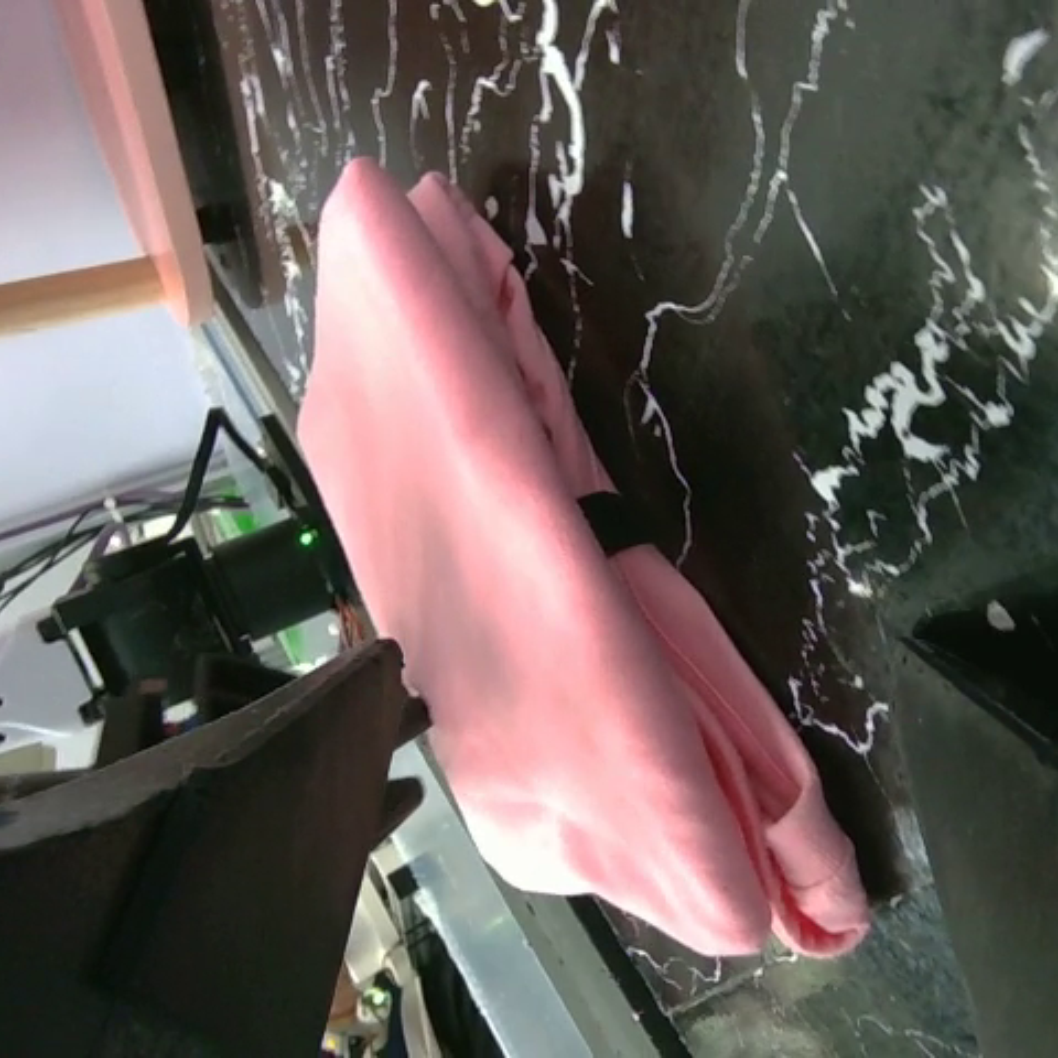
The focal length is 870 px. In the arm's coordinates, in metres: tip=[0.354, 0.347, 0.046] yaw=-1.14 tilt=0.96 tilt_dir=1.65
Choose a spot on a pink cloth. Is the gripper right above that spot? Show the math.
Pink cloth: pixel (622, 761)
Going straight down, the gripper lands at: (797, 574)
Error right in the image ≈ -0.012 m
Error up in the image ≈ -0.041 m
Image right, in the arm's axes = (cos(yaw), sin(yaw)) = (cos(-1.14), sin(-1.14)) = (0.418, -0.909)
Image up, in the arm's axes = (-sin(yaw), cos(yaw)) = (0.909, 0.418)
Move = error right × image right + error up × image up = -0.012 × (0.418, -0.909) + (-0.041) × (0.909, 0.418) = (-0.042, -0.006) m
Goal = tip + move = (0.354, 0.347) + (-0.042, -0.006) = (0.312, 0.341) m
Length of the move = √((-0.042)² + (-0.006)²) = 0.042 m
Lined up (within 0.02 m)? 0.042 ≥ 0.02, so no
